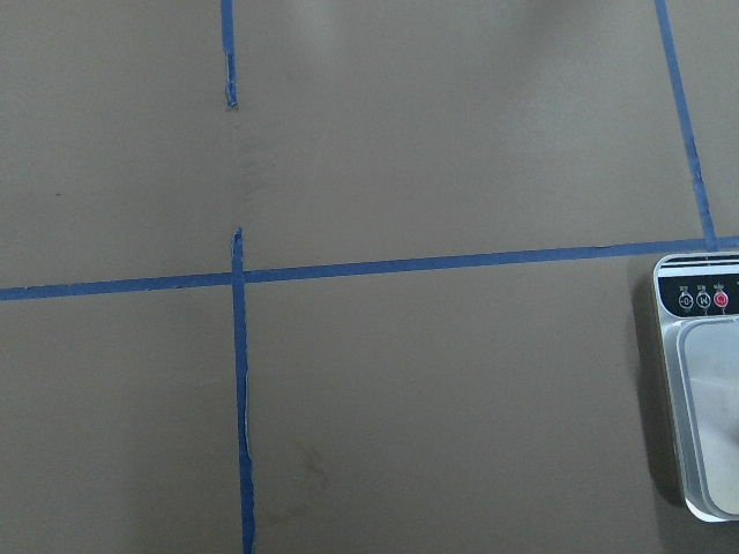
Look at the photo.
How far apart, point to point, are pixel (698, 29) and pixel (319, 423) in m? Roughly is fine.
0.49 m
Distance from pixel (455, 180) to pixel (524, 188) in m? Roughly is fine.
0.06 m
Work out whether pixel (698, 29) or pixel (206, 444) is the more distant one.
pixel (698, 29)
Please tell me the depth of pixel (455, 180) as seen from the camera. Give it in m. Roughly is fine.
0.46 m
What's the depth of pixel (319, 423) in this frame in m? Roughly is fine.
0.42 m
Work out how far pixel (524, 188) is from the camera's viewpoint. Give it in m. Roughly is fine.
0.46 m
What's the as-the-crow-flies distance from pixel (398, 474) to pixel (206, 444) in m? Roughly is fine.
0.15 m
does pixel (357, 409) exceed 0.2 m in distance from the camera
yes
